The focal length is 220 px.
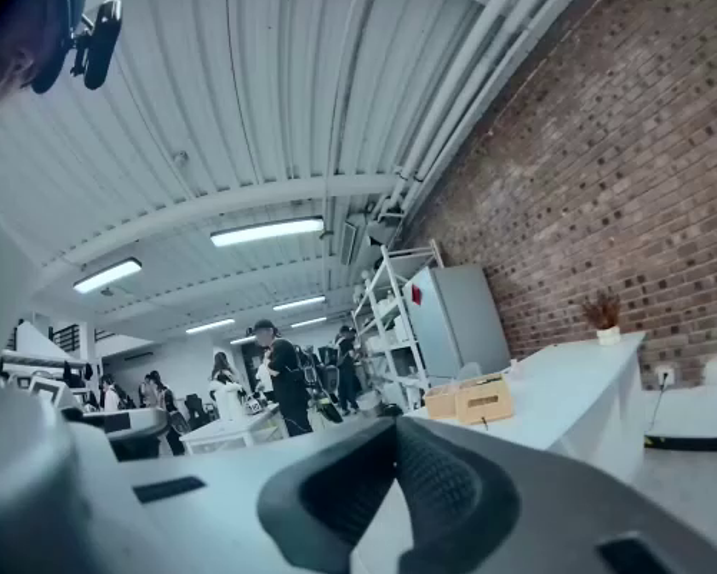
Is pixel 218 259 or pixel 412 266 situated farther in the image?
pixel 218 259

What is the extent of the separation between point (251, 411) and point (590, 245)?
281.0 cm

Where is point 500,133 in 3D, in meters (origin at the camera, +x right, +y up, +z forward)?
(1.050, 1.249, 1.311)

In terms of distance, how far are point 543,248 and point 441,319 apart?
901mm

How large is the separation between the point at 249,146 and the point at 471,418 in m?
2.522

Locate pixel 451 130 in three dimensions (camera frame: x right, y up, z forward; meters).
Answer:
(0.731, 1.351, 1.542)

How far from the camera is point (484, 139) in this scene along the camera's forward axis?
1472mm

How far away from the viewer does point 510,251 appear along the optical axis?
57.22 inches

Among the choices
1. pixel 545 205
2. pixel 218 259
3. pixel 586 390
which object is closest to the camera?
pixel 586 390

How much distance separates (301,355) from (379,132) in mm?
2310

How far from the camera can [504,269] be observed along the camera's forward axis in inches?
60.51

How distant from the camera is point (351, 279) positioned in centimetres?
536.3

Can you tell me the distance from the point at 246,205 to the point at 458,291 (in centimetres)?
225.3

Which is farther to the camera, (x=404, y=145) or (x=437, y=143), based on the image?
(x=404, y=145)

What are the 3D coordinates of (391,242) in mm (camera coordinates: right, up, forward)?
(521, 726, 3476)

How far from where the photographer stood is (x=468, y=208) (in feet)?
6.039

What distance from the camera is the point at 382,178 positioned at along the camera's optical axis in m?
2.499

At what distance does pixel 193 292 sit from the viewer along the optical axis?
148.49 inches

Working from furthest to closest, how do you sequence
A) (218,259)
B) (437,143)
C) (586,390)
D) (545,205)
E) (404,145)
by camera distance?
(218,259), (404,145), (437,143), (545,205), (586,390)

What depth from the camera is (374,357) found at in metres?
3.712

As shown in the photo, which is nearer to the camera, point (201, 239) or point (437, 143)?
point (437, 143)

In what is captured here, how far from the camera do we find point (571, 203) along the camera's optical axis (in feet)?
2.986

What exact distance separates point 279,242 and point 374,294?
1.715 meters
